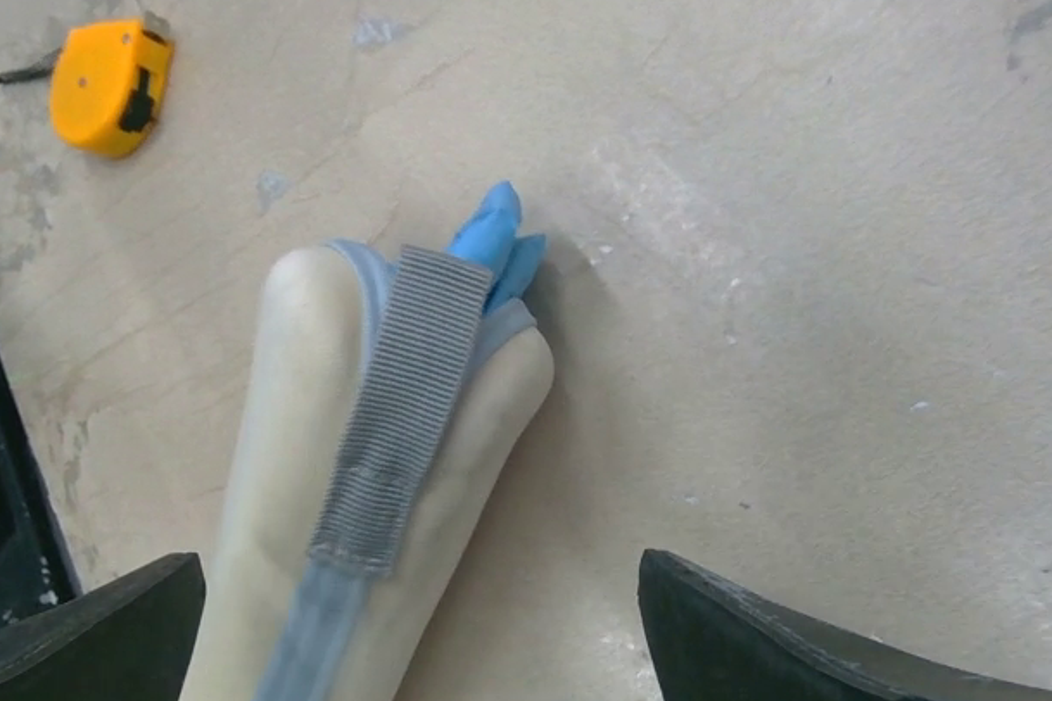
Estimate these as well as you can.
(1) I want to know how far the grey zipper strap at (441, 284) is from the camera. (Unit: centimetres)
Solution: 16.3 centimetres.
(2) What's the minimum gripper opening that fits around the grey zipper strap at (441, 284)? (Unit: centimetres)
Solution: 2.0 centimetres.
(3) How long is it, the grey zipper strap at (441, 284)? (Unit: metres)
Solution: 0.072 metres.
